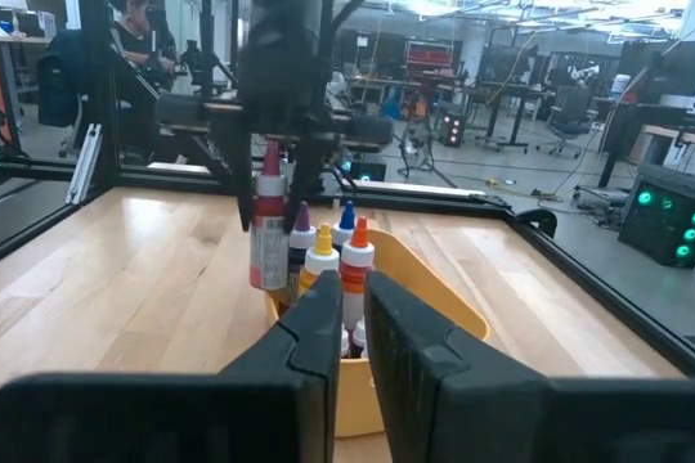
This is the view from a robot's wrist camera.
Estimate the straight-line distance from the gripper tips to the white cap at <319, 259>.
Something like 0.222 metres.
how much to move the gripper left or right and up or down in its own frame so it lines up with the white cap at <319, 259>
You'd move 0.003 metres left and 0.082 metres down.
